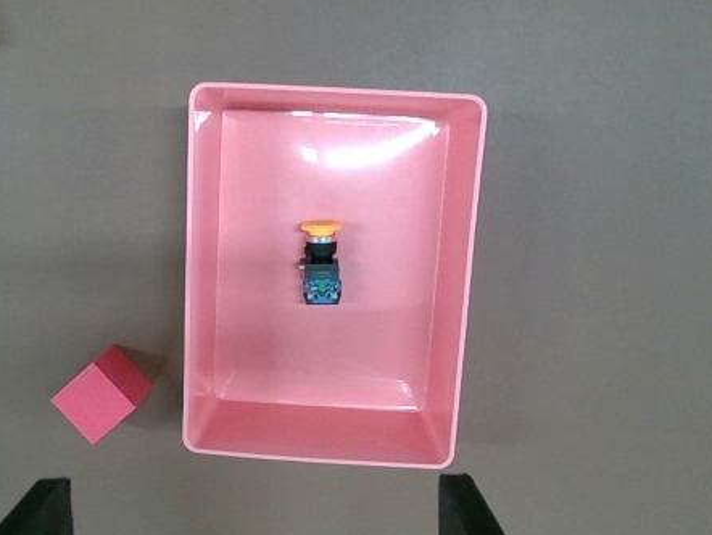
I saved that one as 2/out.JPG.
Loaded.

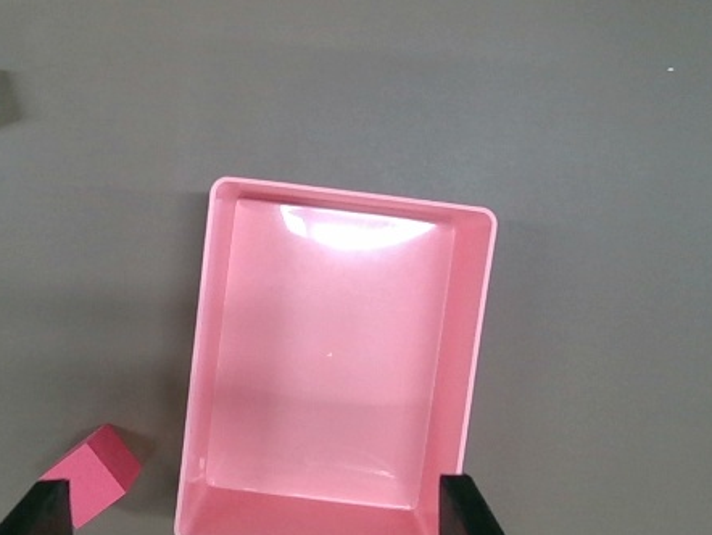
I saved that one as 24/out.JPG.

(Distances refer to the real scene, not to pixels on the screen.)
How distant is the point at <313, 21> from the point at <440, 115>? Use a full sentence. A string stretched from the point at <440, 115> to the point at <313, 21> would measure 15.4 cm.
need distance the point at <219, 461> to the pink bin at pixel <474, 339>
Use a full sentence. The pink bin at pixel <474, 339> lies at a distance from the point at <219, 461> of about 28.9 cm.
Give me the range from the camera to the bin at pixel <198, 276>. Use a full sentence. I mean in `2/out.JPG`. As far as I can tell, the bin at pixel <198, 276> is 55.1 cm from the camera.
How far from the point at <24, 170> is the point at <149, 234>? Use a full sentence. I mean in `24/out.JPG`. The segment joining the point at <149, 234> and the point at <24, 170> has a length of 14.0 cm.
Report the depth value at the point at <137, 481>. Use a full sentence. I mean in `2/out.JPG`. The point at <137, 481> appears at a camera distance of 65.7 cm.
